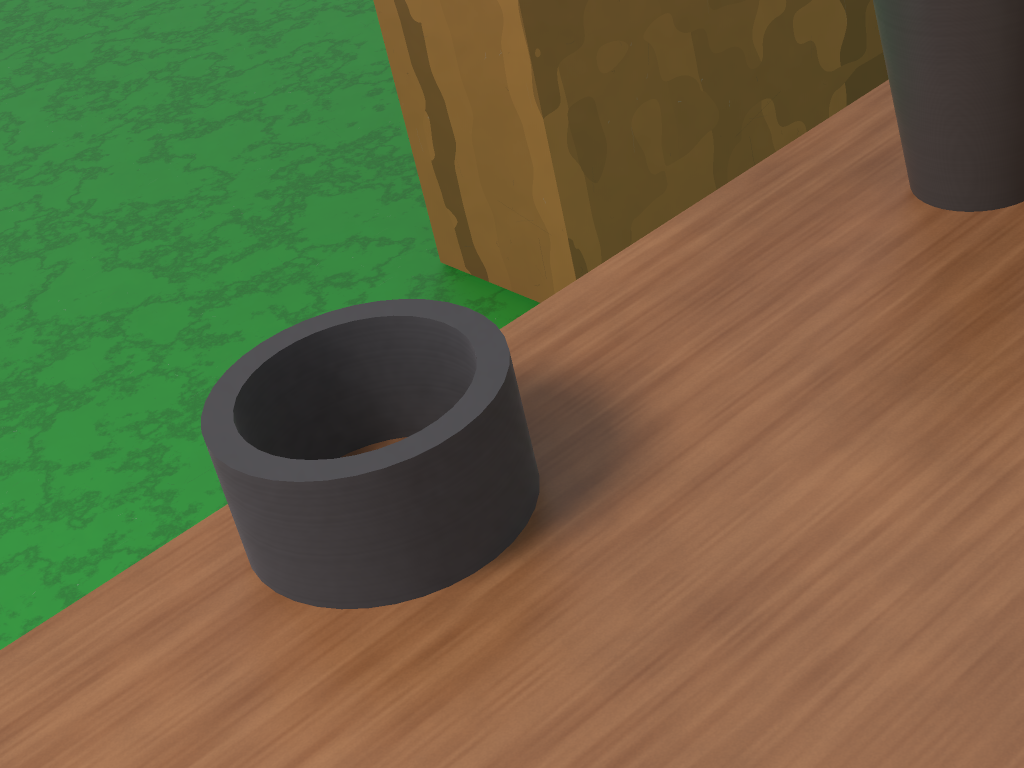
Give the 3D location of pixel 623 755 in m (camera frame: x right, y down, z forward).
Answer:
(0.028, 0.095, 0.431)

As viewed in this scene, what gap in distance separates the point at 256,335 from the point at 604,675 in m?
1.711

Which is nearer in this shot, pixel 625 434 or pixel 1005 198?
pixel 625 434

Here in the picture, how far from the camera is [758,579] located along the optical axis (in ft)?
1.562

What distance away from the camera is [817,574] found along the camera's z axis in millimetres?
473

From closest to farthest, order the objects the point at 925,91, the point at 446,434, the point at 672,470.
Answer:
the point at 446,434
the point at 672,470
the point at 925,91

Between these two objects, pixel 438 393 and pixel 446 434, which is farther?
pixel 438 393

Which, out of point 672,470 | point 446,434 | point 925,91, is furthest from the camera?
point 925,91

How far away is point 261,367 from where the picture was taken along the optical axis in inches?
21.02

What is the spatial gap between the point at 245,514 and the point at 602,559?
10.6 cm

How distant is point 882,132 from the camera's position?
2.244ft

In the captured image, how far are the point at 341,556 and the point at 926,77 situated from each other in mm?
269

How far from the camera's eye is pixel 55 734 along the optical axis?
0.481 meters

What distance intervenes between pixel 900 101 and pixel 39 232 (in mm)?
2085

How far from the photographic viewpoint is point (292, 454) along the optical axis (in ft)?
1.815

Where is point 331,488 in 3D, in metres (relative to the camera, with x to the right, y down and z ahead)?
(-0.051, 0.029, 0.475)

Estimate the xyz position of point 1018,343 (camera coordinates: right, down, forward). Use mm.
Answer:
(163, -13, 545)

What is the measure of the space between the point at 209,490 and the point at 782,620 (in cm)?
145.9

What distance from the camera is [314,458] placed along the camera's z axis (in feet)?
1.843

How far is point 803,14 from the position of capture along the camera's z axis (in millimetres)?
2079

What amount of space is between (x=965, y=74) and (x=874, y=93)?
0.436 feet

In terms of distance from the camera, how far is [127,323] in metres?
2.221

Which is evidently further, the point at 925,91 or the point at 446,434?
the point at 925,91
